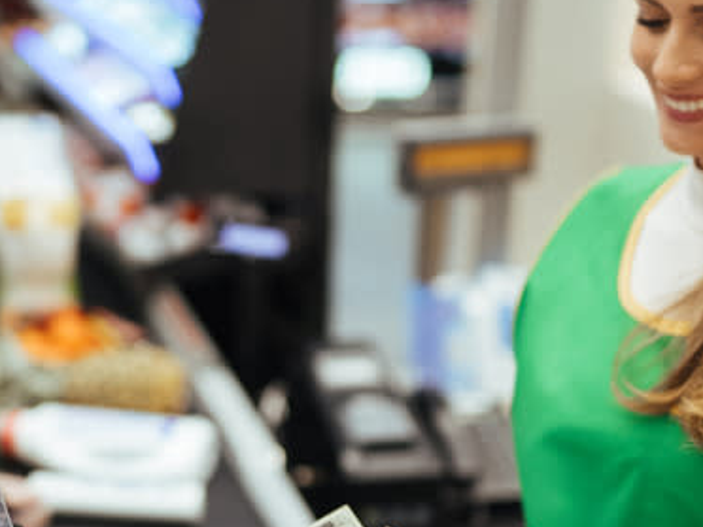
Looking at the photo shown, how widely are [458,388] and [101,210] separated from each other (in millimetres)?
2039

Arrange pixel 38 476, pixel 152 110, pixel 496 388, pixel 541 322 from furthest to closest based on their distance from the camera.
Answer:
pixel 152 110, pixel 496 388, pixel 38 476, pixel 541 322

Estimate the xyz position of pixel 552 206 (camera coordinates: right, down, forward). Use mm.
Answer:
(480, -136, 3261)

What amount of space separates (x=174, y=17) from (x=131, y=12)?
46 centimetres

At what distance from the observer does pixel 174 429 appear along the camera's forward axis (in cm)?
267

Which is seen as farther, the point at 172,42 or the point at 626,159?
the point at 172,42

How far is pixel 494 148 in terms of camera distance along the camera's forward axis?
318 centimetres

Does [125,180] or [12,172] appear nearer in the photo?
[12,172]

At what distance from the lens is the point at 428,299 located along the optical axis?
128 inches

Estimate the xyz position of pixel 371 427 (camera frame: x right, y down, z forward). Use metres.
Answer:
(0.04, 0.33, 2.70)

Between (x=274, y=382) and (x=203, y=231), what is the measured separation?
1.91 feet

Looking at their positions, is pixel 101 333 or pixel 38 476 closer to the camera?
pixel 38 476

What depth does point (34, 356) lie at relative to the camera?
121 inches

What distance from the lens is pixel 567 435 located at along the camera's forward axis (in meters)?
1.54

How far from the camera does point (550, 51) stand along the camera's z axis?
344 centimetres

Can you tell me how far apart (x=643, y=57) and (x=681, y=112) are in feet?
0.25

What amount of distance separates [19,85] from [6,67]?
0.21m

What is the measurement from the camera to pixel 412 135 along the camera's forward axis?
314cm

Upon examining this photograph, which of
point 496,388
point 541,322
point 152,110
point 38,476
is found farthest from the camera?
point 152,110

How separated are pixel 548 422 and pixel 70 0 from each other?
4616 mm

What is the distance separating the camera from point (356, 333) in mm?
5966

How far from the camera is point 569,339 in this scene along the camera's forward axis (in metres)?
1.60

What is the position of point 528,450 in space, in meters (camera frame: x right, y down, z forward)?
(0.21, 0.22, 1.61)
